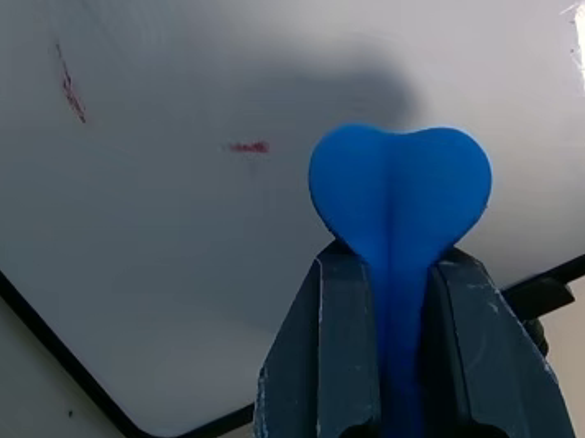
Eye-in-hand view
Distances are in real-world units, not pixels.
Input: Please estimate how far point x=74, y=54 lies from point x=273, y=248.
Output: Close to 62 millimetres.
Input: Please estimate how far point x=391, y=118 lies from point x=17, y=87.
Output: Close to 84 millimetres.
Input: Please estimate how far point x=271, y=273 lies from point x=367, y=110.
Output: Close to 46 millimetres.
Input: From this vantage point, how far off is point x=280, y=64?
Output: The camera is 139 millimetres from point x=280, y=64.
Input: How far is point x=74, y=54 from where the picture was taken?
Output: I'd say 145 millimetres.
